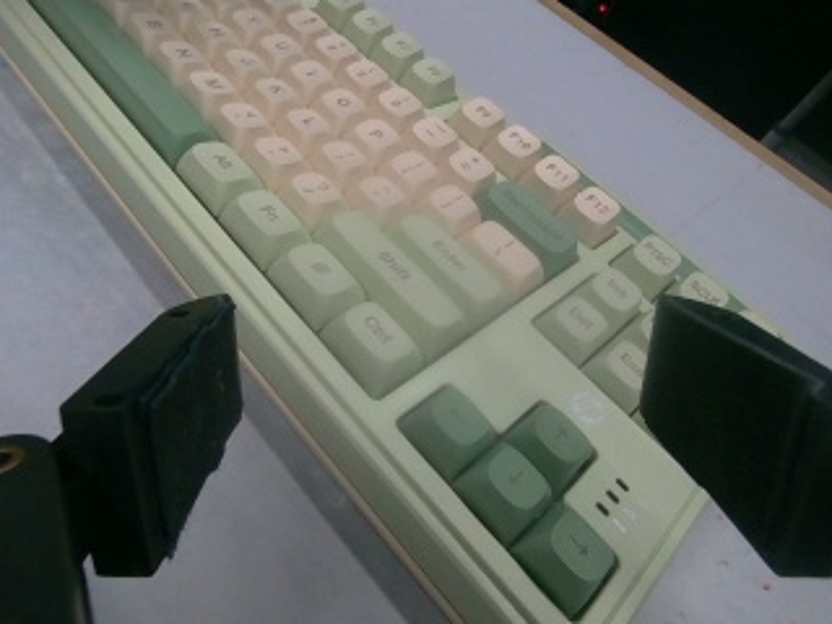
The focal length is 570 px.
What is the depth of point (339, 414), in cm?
13.5
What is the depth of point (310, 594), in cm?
12.6
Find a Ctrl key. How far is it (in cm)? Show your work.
Pixel: (365, 336)
Opposite edges: (345, 313), (402, 381)
Apparent size = √((402 − 345)² + (381 − 313)²) = 89 px
Actual size ≈ 2.2 cm
Depth = focal length × actual size ÷ apparent size = 570 × 2.2 ÷ 89 = 14.1 cm
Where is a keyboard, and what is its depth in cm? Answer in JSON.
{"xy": [440, 274], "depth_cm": 16.3}
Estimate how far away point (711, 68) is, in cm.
152.2
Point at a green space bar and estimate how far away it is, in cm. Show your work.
Pixel: (139, 87)
Opposite edges: (102, 88), (142, 54)
Apparent size = √((142 − 102)² + (88 − 54)²) = 52 px
Actual size ≈ 1.7 cm
Depth = focal length × actual size ÷ apparent size = 570 × 1.7 ÷ 52 = 18.6 cm
